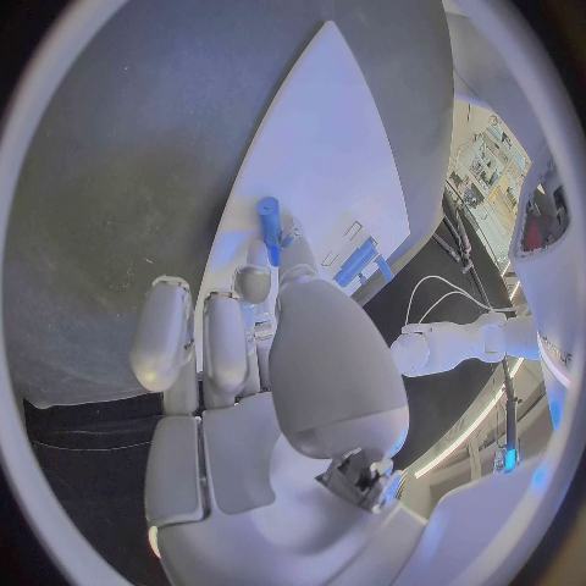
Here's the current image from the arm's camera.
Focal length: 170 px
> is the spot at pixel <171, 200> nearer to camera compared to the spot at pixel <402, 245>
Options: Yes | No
Yes
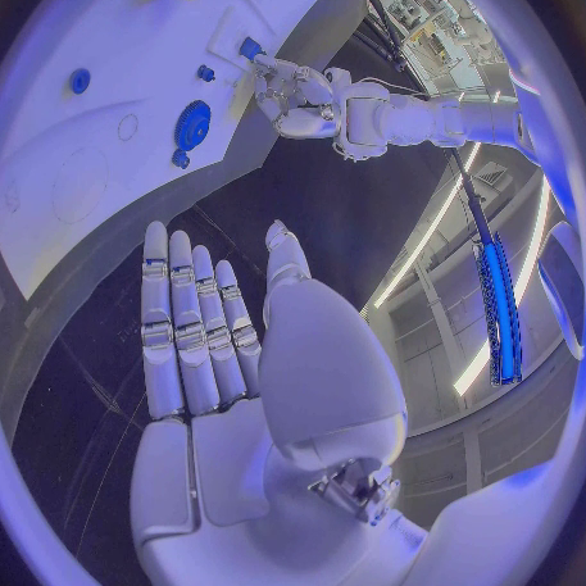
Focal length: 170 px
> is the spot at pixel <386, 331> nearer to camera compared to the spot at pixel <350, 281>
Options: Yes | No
No
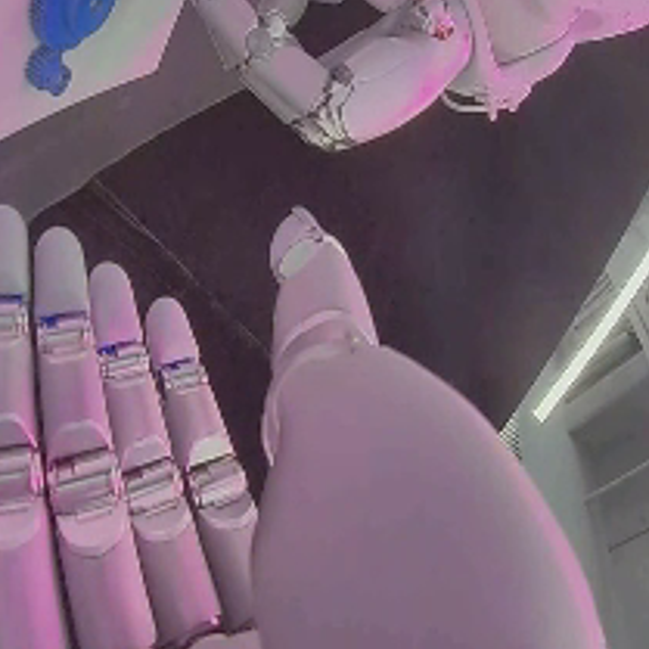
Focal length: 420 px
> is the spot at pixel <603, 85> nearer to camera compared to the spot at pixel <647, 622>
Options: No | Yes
Yes
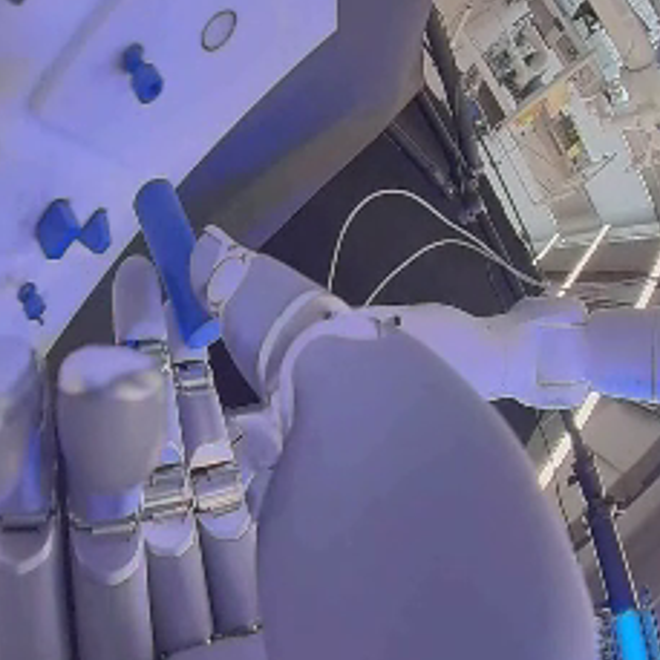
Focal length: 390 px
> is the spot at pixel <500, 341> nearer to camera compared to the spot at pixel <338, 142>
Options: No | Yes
Yes
